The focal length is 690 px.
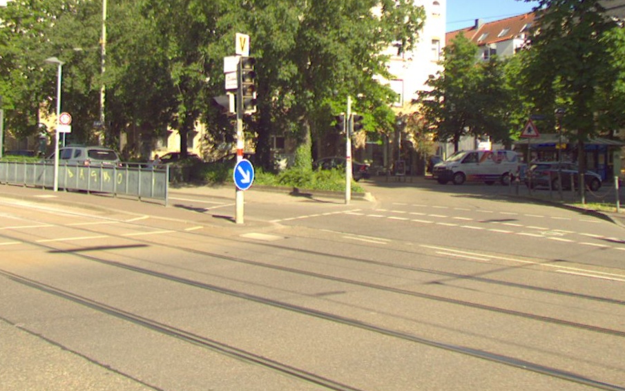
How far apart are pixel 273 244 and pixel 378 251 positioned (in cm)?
184

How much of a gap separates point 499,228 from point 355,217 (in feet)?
12.2

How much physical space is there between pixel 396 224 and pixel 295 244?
5470mm

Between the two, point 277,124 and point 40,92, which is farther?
point 40,92

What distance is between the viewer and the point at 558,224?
18614mm

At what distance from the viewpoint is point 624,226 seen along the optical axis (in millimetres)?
18417

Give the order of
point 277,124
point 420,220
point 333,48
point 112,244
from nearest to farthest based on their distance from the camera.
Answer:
1. point 112,244
2. point 420,220
3. point 333,48
4. point 277,124

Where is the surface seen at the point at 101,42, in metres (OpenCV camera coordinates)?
(-11.06, -7.75, 34.64)

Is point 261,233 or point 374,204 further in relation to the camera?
point 374,204

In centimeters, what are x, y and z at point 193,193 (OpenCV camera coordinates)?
(-485, -5, 2762)

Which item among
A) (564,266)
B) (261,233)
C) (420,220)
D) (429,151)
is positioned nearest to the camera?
(564,266)

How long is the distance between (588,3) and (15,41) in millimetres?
34193

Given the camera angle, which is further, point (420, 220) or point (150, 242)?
point (420, 220)

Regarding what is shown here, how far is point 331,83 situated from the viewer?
27.7 metres

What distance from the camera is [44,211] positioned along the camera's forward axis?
17368mm

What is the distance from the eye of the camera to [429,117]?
45.2m

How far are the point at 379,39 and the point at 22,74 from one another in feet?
79.7

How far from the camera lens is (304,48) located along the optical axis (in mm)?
23161

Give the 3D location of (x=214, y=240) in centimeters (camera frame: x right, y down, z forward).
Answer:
(-176, 78, 1226)

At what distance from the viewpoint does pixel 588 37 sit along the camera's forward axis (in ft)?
91.2

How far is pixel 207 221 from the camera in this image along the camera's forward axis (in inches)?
616

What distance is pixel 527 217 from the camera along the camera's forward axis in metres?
20.3

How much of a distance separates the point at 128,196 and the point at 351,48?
9.88m
